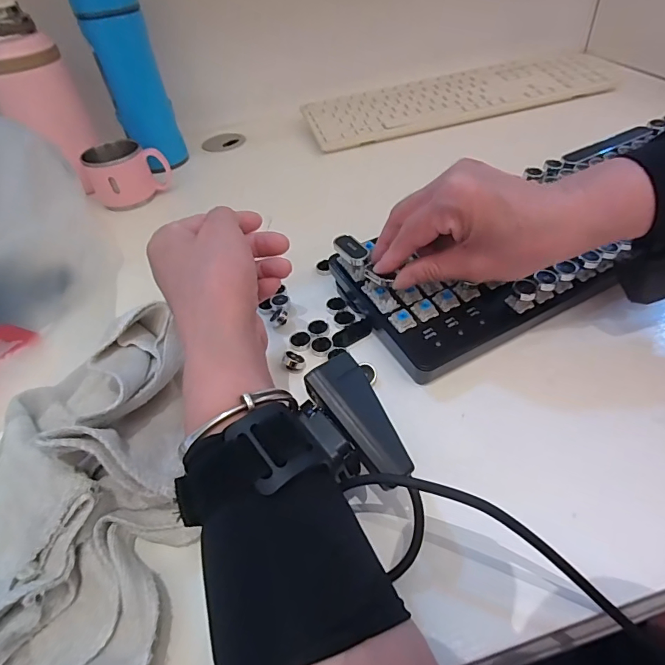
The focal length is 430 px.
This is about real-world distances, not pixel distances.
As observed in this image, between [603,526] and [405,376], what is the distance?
0.136m

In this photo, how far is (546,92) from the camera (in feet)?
1.960

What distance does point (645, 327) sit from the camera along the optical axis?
313mm

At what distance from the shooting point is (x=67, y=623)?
20.5 cm

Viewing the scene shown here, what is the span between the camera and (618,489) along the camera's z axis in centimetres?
23.4

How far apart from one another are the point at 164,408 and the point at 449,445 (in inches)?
6.98

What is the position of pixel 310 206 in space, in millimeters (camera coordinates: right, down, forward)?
(-30, -173, 593)

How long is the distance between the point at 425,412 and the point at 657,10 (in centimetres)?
71.4

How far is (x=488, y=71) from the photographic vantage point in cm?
64.4

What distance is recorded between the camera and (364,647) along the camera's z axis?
14.8cm

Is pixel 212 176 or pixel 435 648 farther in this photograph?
pixel 212 176

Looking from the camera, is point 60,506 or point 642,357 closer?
point 60,506

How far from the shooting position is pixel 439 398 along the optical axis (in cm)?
28.3

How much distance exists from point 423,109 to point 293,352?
0.442 metres

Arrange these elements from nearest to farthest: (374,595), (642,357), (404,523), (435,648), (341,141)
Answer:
(374,595) → (435,648) → (404,523) → (642,357) → (341,141)

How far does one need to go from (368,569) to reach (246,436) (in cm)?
7.4

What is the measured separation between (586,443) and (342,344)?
169mm

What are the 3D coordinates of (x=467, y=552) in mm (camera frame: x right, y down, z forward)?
(69, 111, 220)

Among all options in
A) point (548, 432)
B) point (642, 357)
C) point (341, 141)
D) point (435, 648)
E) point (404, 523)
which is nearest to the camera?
point (435, 648)

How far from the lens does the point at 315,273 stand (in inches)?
15.38

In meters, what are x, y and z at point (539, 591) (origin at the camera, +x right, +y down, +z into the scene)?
(0.098, 0.123, 0.206)

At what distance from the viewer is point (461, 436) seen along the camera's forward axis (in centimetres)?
26.3

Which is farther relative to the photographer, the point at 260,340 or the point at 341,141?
the point at 341,141
